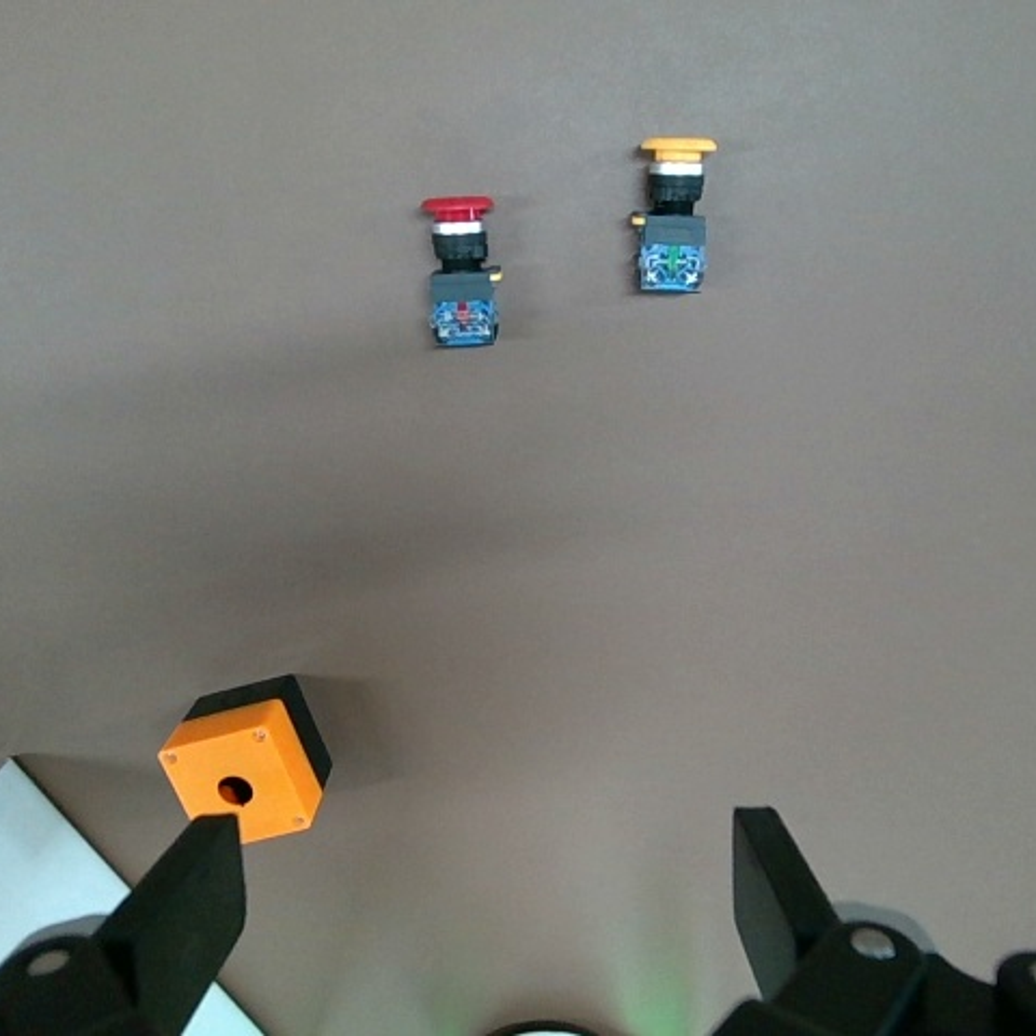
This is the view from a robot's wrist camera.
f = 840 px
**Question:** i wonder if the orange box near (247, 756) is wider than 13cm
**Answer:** no

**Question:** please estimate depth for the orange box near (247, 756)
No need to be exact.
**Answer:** 50cm

